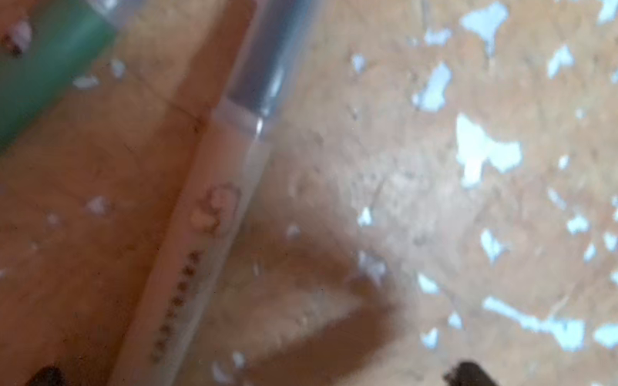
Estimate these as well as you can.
How far are the tan pen seen at x=188, y=245 and the spot at pixel x=4, y=256 from each other?
A: 7 cm
B: 3 cm
Answer:
B
Which is further off, the tan pen seen at x=188, y=245 or the spot at pixel x=437, y=191?
A: the tan pen seen at x=188, y=245
B: the spot at pixel x=437, y=191
Answer:
B
Can you tell how far the spot at pixel x=394, y=126 is from the camera?
A: 6 cm
B: 10 cm
Answer:
B
How far away from the viewer does the spot at pixel x=4, y=256 sit?
A: 17 cm
B: 9 cm
Answer:
B
How far does the camera sit from the spot at pixel x=254, y=177?
A: 4 cm
B: 9 cm
Answer:
B
what is distance of the spot at pixel x=152, y=179 to the camera
A: 38 cm
B: 77 cm
C: 9 cm
D: 19 cm
Answer:
C
